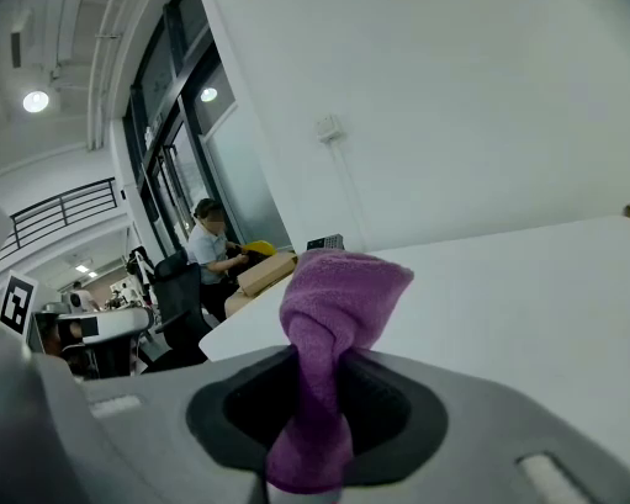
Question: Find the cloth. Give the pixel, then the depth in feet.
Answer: x=331, y=313, 0.3 feet

